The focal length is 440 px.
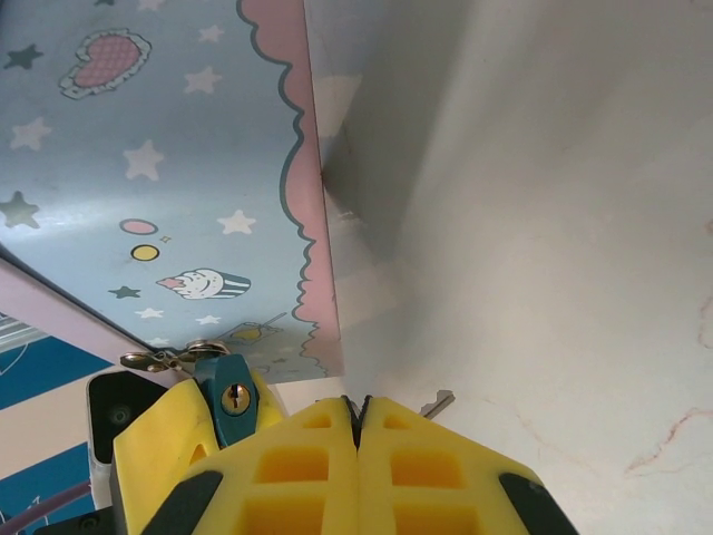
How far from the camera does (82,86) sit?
3.22 inches

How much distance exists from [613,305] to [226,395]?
110 mm

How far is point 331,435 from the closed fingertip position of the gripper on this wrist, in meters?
0.02

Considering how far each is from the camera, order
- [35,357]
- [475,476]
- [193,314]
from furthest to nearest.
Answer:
1. [35,357]
2. [193,314]
3. [475,476]

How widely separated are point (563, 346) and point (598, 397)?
18mm

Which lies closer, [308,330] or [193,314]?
[193,314]

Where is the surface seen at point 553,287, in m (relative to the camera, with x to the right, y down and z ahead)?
(0.062, 0.007, 0.136)

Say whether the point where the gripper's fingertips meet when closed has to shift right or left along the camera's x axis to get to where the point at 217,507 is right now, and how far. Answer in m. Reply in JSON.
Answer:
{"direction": "left", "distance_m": 0.019}

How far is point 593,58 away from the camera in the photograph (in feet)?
0.33

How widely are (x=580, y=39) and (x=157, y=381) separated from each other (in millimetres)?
175

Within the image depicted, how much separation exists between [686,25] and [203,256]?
0.11 m

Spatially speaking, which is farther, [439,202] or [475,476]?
[439,202]

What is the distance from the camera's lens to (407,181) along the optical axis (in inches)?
7.38

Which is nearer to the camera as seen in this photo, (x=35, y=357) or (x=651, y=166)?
(x=651, y=166)

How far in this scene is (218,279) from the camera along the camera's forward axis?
10.3 centimetres

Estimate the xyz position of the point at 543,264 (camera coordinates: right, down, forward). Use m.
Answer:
(0.059, 0.000, 0.136)

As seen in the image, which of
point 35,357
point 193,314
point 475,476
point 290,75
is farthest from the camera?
point 35,357

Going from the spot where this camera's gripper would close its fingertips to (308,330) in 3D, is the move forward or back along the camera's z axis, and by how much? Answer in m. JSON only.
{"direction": "forward", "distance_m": 0.051}

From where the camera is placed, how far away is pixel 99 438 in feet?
0.62

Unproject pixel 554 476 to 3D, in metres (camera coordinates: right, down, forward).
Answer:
(0.077, 0.081, 0.166)

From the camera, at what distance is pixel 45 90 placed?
0.08 metres

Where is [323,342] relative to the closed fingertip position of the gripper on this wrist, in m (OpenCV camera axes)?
(-0.012, -0.006, 0.067)

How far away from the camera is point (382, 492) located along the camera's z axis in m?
0.06

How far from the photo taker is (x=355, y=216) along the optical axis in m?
0.24

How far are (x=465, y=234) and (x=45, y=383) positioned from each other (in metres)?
0.83

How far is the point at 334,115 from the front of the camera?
225mm

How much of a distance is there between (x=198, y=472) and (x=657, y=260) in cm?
10.9
